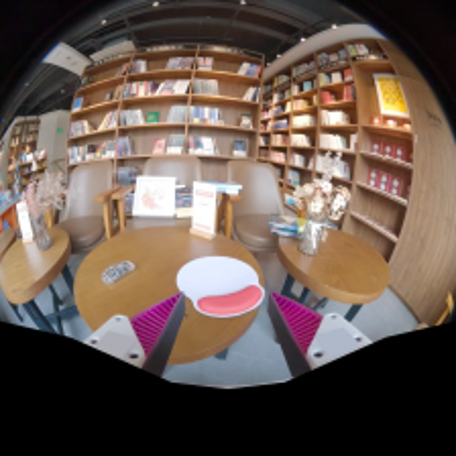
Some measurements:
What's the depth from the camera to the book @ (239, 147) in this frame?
about 2180 millimetres
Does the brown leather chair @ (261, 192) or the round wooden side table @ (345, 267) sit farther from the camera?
the brown leather chair
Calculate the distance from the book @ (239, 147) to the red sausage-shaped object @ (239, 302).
about 2168 millimetres
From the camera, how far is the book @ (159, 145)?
about 2019 millimetres
